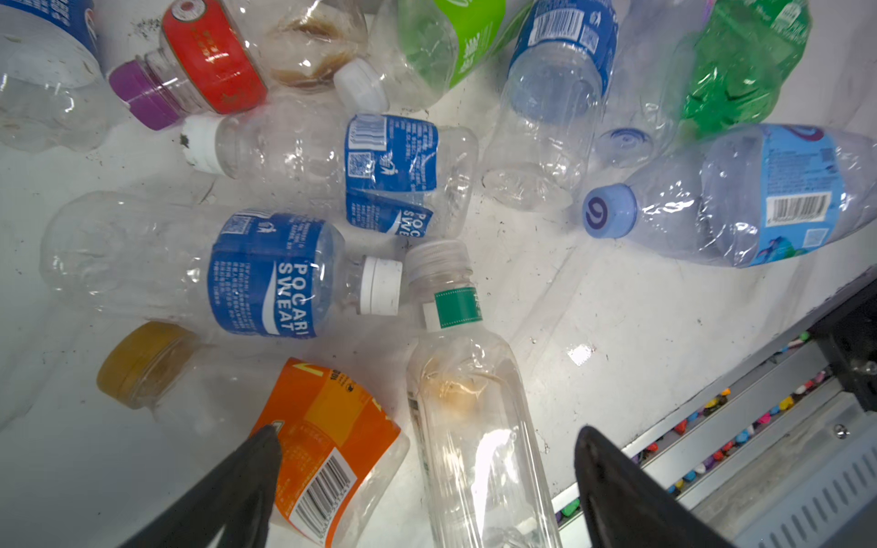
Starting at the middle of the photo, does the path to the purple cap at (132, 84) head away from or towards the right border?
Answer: away from
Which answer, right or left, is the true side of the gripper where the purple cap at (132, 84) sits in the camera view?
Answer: left
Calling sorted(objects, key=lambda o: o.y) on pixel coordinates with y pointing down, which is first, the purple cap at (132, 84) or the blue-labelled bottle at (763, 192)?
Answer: the purple cap
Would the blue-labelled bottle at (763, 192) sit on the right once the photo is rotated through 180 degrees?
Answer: no
